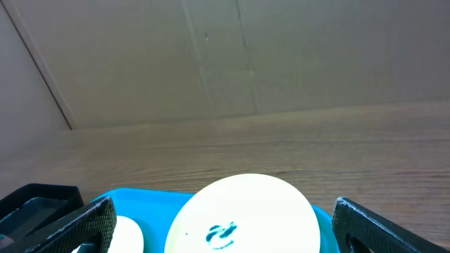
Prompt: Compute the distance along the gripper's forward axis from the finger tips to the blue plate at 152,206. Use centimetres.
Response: The forward offset of the blue plate at 152,206 from the gripper's fingertips along the tool axis is 23 cm.

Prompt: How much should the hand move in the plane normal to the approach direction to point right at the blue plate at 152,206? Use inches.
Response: The sideways and vertical offset from the gripper's axis to the blue plate at 152,206 is 5 in to the left and 9 in down.

